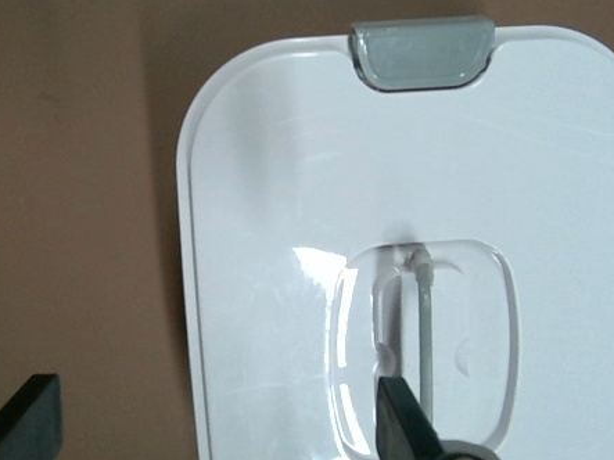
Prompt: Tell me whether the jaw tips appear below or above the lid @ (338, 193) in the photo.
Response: below

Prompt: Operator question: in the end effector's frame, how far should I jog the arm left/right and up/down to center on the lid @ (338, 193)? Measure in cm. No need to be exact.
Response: right by 5 cm; up by 6 cm

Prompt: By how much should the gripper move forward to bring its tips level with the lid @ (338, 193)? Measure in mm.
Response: about 101 mm

